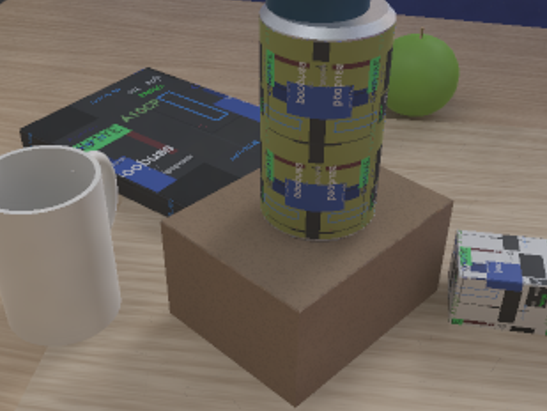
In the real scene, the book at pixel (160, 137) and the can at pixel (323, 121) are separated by 27.5 cm, point to point.
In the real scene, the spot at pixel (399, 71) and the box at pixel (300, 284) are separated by 31.5 cm, point to point.
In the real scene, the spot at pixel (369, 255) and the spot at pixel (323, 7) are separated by 13.4 cm, point to point.
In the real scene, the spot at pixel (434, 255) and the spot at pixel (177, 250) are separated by 15.7 cm, point to point.
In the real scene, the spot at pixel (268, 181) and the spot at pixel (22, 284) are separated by 15.0 cm, point to point.
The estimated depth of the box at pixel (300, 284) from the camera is 37.9 cm.
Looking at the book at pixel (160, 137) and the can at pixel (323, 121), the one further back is the book.
